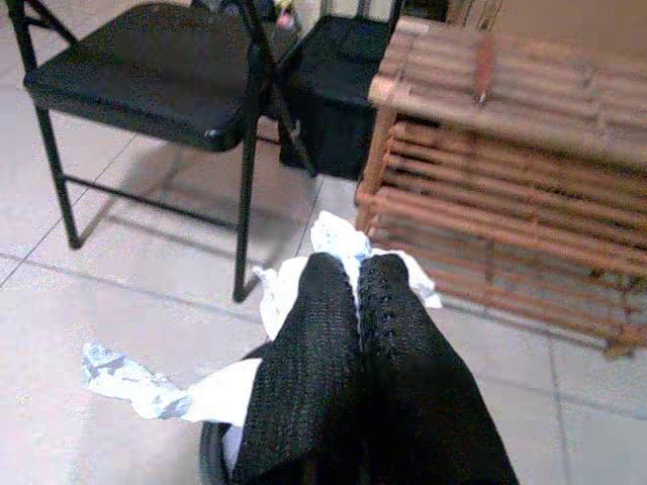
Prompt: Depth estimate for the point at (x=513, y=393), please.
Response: 29.3 inches or so.

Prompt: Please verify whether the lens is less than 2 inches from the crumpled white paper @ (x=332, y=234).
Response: no

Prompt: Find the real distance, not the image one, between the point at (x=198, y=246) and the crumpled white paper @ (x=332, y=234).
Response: It comes to 33.6 inches.

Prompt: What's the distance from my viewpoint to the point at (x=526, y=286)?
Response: It's roughly 34.2 inches from the lens.

